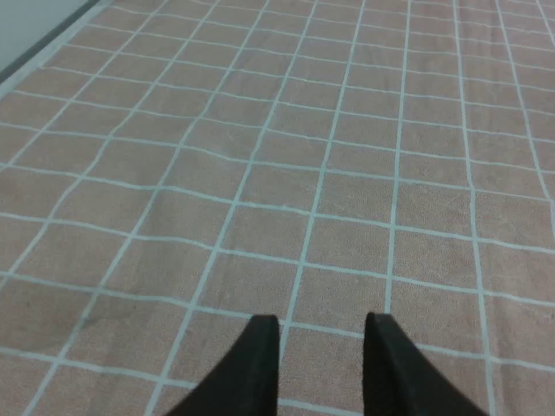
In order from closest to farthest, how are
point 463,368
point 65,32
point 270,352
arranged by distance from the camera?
point 270,352 → point 463,368 → point 65,32

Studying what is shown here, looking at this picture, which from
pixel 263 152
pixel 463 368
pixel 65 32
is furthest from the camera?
pixel 65 32

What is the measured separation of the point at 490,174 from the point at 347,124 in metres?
0.107

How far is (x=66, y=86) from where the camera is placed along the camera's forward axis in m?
0.407

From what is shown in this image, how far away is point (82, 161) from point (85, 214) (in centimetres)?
5.2

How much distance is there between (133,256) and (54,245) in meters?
0.043

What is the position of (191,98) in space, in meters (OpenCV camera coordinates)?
(-0.065, -0.083, 0.403)

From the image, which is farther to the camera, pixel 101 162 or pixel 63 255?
pixel 101 162

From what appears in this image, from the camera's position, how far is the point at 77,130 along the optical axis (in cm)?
36.7

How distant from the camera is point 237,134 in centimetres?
37.1

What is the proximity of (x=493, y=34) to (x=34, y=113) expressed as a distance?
1.377 ft

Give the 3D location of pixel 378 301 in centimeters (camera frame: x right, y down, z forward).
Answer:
(5.2, 4.9, 26.8)

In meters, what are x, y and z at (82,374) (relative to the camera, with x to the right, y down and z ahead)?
(-0.085, 0.073, 0.234)

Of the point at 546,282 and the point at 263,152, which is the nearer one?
the point at 546,282

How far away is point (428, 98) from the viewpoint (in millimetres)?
417

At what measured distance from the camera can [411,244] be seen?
29.8cm

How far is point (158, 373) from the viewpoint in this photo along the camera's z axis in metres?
0.235

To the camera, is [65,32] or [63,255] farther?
[65,32]

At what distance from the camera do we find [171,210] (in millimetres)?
312

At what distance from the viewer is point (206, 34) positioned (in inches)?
19.03

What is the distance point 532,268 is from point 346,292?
0.358 ft

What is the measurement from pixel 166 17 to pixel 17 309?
1.116 ft

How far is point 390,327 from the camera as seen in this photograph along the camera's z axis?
10.2 cm
